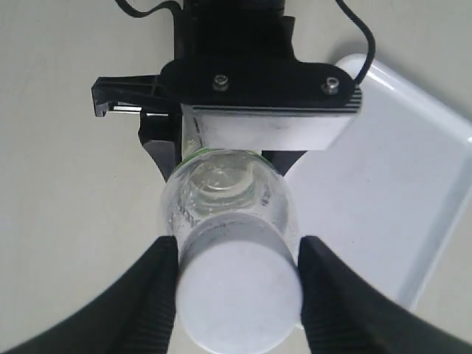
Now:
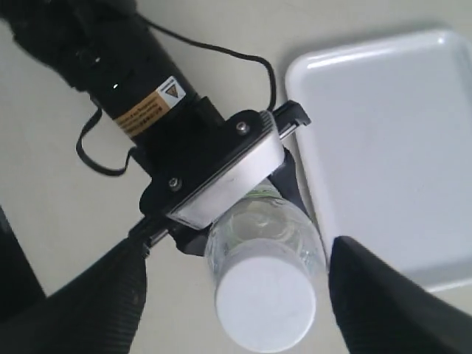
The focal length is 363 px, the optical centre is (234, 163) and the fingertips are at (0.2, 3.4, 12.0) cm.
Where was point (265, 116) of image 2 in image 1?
[357, 91]
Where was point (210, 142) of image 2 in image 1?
[285, 71]
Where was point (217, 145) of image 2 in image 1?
[291, 80]
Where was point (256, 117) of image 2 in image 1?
[349, 86]
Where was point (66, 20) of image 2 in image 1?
out of view
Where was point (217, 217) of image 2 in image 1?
[226, 149]
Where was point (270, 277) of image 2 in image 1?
[259, 270]
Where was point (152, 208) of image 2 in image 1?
[176, 85]
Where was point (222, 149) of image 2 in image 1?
[294, 89]
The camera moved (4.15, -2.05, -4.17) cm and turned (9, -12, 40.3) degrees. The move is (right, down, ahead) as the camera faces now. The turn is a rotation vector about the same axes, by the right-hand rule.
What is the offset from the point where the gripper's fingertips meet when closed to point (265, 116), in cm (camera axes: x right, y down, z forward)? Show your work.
Match in image 1: (357, 91)
Lens distortion: small
Without the rotation = (357, 91) rotated by (-9, 12, -40.3) degrees = (374, 50)
Parallax in x = 374 - 265 = 109 px
Pixels from centre = 374 - 234 = 140 px
Depth = (focal length × move right - pixels from centre × move ahead) / parallax = (363 × 4.15 - 140 × (-4.17)) / 109 = (1506.45 - (-583.8)) / 109 = 2090.25 / 109 = 19.2 cm
Right of the camera = (x - centre x) × depth / focal length = (265 - 234) × 19.2 / 363 = 1.6 cm
Down from the camera = (y - centre y) × depth / focal length = (116 - 163) × 19.2 / 363 = -2.5 cm
From the fingertips = (right, down, depth) - fingertips = (1.6, -2.5, 19.2) - (0.2, 3.4, 12.0) = (1.4, -5.9, 7.2) cm
Between the fingers? no
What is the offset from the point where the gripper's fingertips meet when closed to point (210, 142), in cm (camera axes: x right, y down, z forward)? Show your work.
Match in image 1: (285, 71)
Lens distortion: small
Without the rotation = (285, 71) rotated by (-9, 12, -40.3) degrees = (303, 87)
Parallax in x = 303 - 210 = 93 px
Pixels from centre = 303 - 234 = 69 px
Depth = (focal length × move right - pixels from centre × move ahead) / parallax = (363 × 4.15 - 69 × (-4.17)) / 93 = (1506.45 - (-287.73)) / 93 = 1794.18 / 93 = 19.3 cm
Right of the camera = (x - centre x) × depth / focal length = (210 - 234) × 19.3 / 363 = -1.3 cm
Down from the camera = (y - centre y) × depth / focal length = (142 - 163) × 19.3 / 363 = -1.1 cm
From the fingertips = (right, down, depth) - fingertips = (-1.3, -1.1, 19.3) - (0.2, 3.4, 12.0) = (-1.5, -4.5, 7.3) cm
Between the fingers? no
